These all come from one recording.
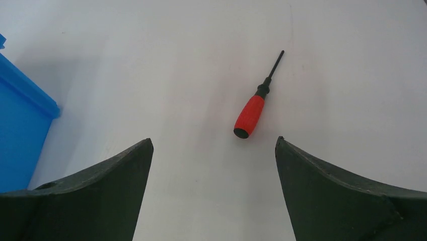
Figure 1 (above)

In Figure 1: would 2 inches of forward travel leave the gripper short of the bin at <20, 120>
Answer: Yes
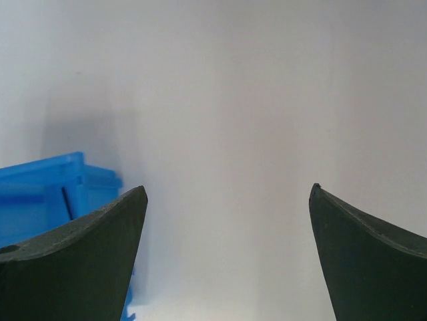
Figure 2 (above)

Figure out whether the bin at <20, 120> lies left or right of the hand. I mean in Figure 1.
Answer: left
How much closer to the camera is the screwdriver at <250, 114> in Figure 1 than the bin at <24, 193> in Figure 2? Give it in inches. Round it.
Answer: 7
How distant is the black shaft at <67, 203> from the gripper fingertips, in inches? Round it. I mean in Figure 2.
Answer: 16
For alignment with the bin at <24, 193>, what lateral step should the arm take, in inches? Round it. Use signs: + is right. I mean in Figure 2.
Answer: -12
